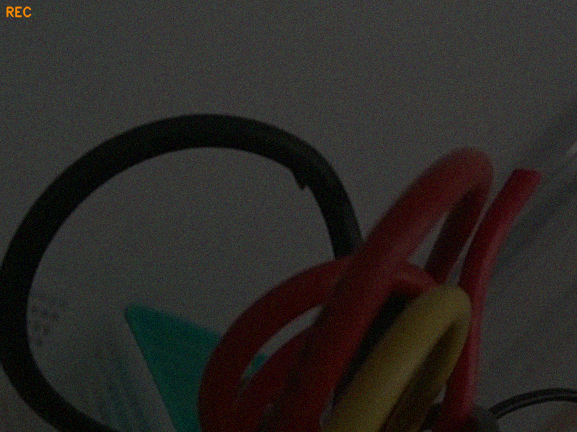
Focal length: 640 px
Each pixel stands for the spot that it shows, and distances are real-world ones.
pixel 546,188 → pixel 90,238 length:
25.3 in.
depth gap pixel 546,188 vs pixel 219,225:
6.2 in.
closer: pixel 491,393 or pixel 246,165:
Pixel 246,165.
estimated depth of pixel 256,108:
27.6 in.
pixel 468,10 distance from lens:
29.9 in.
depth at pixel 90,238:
27.6 in.
